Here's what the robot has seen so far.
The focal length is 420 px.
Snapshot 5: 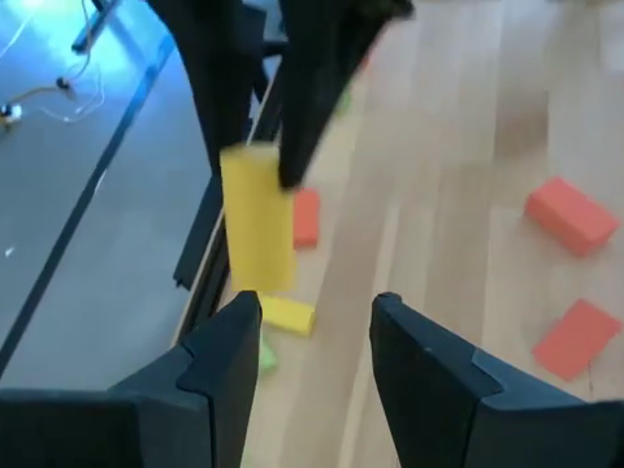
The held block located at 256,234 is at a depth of 7 inches.
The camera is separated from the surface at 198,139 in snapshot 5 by 69 inches.
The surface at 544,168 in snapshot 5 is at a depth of 17 inches.
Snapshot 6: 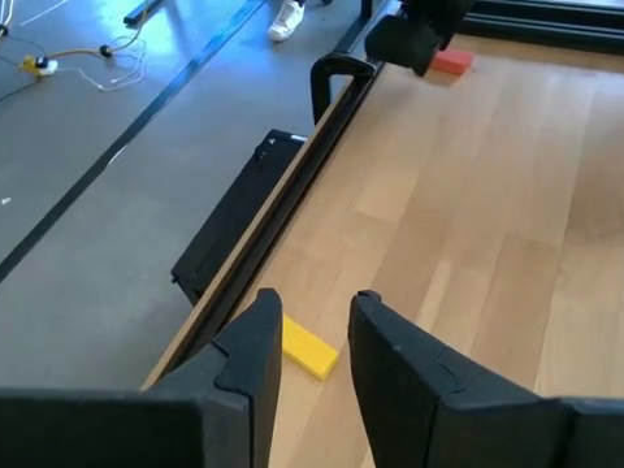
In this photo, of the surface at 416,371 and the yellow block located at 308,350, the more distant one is the yellow block located at 308,350.
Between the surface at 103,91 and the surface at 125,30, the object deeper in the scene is the surface at 125,30.
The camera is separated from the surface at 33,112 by 78 inches.
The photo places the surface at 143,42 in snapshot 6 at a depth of 91 inches.
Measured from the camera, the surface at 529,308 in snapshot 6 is 14 inches away.
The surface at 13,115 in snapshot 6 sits 78 inches from the camera.
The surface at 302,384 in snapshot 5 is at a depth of 14 inches.
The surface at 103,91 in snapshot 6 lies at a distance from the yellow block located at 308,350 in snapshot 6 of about 85 inches.
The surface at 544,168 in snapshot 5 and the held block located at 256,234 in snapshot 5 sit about 14 inches from each other.
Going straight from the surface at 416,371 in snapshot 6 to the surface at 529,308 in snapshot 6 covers 13 inches.
